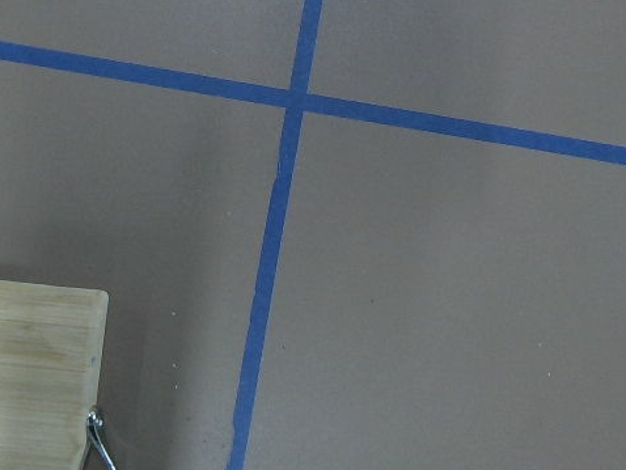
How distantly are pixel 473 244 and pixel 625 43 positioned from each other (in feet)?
0.495

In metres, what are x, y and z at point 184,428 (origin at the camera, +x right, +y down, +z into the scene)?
(-0.073, 0.109, 0.341)

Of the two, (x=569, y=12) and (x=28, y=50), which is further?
(x=569, y=12)

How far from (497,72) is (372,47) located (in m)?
0.075

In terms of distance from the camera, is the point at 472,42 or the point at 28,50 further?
the point at 472,42

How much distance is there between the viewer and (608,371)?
364 mm

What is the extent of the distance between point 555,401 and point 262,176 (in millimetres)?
214

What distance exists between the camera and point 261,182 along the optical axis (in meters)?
0.343

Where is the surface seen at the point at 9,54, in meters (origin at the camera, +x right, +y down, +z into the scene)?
(-0.171, -0.102, 0.329)

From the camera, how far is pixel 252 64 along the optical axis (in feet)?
1.122

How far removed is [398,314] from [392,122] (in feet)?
0.365

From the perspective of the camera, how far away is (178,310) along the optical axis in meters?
0.340

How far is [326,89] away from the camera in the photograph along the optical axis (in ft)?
1.136

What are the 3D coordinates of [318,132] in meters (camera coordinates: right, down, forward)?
(0.003, -0.059, 0.346)

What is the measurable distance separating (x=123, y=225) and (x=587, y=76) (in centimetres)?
28.4

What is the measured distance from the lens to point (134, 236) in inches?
13.27

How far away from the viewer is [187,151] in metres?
0.339

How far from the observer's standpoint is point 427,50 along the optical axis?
1.153ft

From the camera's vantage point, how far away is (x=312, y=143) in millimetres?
346

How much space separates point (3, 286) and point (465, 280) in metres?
0.255
